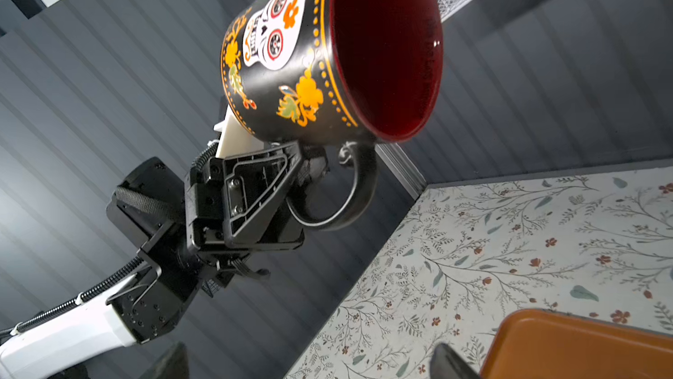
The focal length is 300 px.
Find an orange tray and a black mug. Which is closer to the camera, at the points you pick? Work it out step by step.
Orange tray: pixel (652, 371), depth ≈ 29.0 cm
Black mug: pixel (332, 52), depth ≈ 13.6 cm
Compare the depths: 13.6 < 29.0
Closer: black mug
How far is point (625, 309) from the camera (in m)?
0.34
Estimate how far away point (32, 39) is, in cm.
65.2
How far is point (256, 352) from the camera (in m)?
0.78
